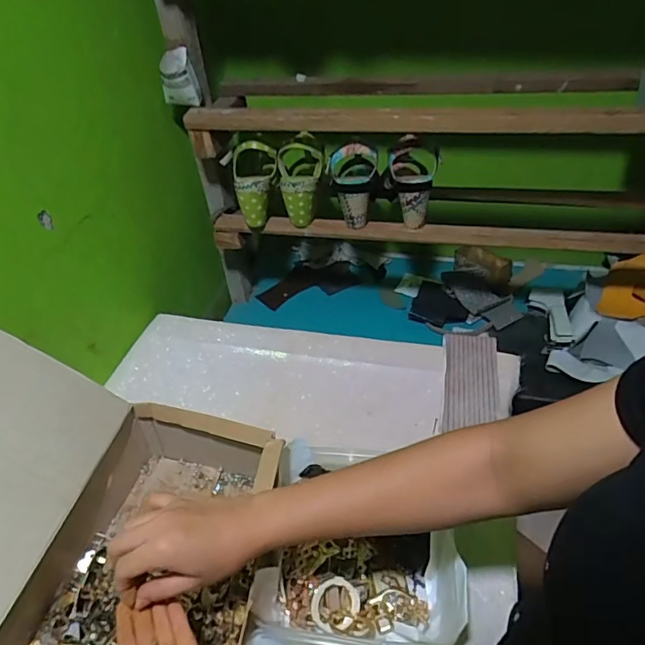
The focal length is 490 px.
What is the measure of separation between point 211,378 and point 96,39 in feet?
1.704

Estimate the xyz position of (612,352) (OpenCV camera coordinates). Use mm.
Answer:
(531, 54, 905)

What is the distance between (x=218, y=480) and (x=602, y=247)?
2.241 feet

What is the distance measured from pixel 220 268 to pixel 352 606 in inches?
30.21

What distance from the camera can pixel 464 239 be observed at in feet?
2.820

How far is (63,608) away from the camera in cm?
51.4

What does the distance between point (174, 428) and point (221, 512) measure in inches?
9.41

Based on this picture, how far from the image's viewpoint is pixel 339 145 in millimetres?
833

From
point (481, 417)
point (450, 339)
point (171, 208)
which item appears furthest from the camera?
point (171, 208)

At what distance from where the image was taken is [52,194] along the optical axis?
2.112 feet

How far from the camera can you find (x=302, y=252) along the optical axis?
1.265 m

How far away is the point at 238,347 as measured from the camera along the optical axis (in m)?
0.814

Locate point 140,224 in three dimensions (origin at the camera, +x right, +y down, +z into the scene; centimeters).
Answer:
(-32.5, -17.6, 88.4)

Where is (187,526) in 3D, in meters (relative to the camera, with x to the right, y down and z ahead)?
(-0.106, 0.160, 0.389)

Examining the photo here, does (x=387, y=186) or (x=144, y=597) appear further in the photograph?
(x=387, y=186)

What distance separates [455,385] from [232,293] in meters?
0.586

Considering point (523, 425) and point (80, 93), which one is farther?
point (80, 93)

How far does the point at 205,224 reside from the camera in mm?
1027

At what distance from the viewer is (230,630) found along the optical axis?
18.65 inches

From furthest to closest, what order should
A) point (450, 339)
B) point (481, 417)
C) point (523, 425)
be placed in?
point (450, 339), point (481, 417), point (523, 425)

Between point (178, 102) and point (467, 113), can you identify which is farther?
point (178, 102)

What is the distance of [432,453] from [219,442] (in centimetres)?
30.5

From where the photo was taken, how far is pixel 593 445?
0.303 metres
